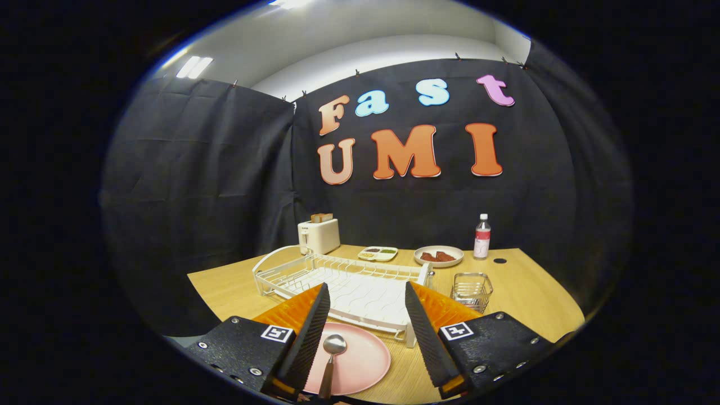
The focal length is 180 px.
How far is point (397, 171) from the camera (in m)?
0.92
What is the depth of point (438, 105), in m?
0.78
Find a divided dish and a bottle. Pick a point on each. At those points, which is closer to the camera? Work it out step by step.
Divided dish: at (378, 254), depth ≈ 72.9 cm
Bottle: at (482, 237), depth ≈ 56.9 cm
Comparison: 56.9 < 72.9
Answer: bottle
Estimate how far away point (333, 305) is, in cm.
37.2
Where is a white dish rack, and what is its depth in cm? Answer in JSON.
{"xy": [343, 282], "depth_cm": 48.9}
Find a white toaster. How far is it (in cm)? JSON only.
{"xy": [318, 234], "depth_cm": 73.7}
